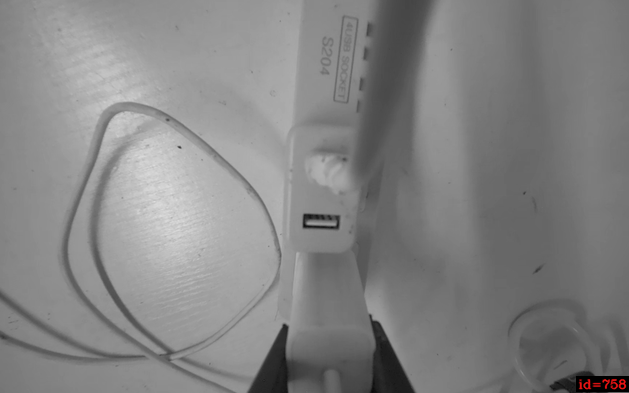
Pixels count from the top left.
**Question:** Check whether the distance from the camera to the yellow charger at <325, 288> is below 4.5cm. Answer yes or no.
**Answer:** No.

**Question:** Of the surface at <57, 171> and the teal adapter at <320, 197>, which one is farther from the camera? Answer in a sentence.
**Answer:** That would be the surface at <57, 171>.

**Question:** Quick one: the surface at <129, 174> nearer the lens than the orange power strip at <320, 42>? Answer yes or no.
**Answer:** No.

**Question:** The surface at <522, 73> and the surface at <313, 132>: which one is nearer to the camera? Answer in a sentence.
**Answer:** It's the surface at <313, 132>.

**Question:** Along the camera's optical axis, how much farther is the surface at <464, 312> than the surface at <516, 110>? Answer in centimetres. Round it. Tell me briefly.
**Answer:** 3cm more distance.

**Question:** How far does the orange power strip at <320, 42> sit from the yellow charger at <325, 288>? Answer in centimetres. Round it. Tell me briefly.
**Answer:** 9cm

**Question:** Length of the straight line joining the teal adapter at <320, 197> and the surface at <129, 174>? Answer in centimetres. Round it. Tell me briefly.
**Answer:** Somewhere around 12cm.

